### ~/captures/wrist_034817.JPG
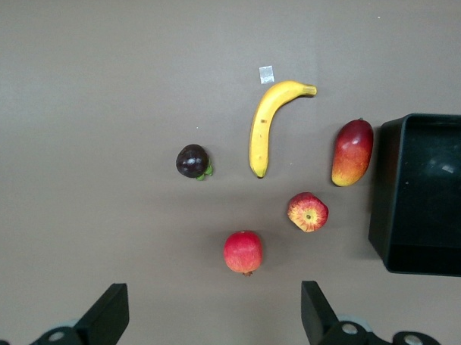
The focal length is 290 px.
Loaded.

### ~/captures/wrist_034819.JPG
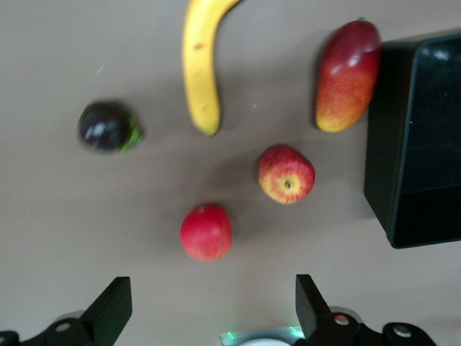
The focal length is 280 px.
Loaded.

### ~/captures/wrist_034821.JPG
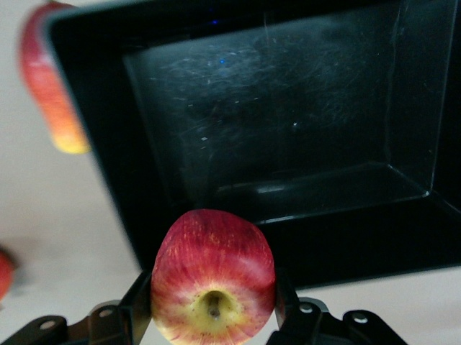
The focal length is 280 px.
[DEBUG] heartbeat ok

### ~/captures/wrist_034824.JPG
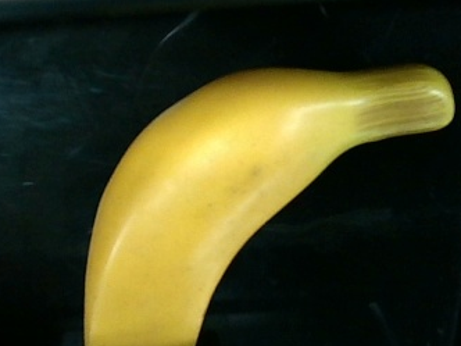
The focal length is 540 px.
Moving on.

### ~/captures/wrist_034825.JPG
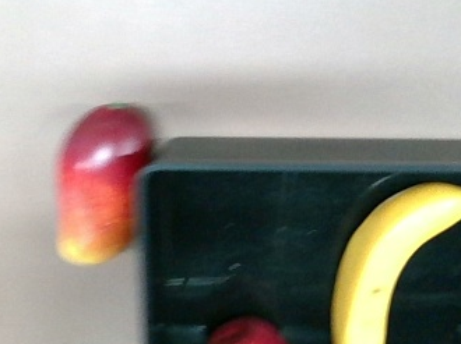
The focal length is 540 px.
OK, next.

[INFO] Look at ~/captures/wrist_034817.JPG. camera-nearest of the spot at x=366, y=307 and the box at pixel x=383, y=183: The box at pixel x=383, y=183
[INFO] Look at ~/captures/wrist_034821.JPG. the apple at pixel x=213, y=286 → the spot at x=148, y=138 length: 20 centimeters
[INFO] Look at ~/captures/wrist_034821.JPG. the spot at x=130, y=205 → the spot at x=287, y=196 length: 17 centimeters
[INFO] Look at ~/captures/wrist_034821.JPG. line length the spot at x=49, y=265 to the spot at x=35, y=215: 7 centimeters
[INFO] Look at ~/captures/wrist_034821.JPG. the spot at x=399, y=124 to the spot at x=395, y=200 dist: 9 centimeters
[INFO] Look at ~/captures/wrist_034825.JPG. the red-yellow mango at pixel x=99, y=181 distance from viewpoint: 35 centimeters
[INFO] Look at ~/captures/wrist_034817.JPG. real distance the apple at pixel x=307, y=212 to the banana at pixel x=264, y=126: 17 centimeters
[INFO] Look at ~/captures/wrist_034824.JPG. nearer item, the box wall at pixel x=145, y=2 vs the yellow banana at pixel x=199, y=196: The yellow banana
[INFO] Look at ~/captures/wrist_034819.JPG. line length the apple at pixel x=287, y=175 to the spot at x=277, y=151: 4 centimeters
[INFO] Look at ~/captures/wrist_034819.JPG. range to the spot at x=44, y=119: 36 centimeters
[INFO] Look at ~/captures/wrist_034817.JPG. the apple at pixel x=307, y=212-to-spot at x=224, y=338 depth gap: 12 centimeters
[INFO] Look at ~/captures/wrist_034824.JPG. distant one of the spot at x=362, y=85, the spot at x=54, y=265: The spot at x=54, y=265
